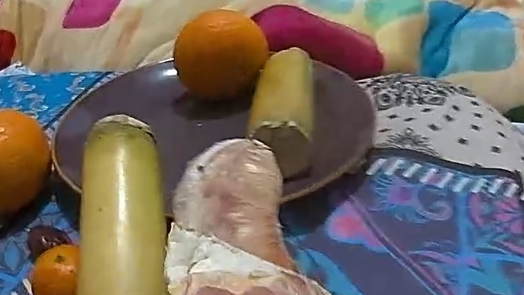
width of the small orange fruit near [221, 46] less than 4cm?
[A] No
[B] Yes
A
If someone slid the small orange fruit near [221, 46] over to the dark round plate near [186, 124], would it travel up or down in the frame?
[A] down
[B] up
A
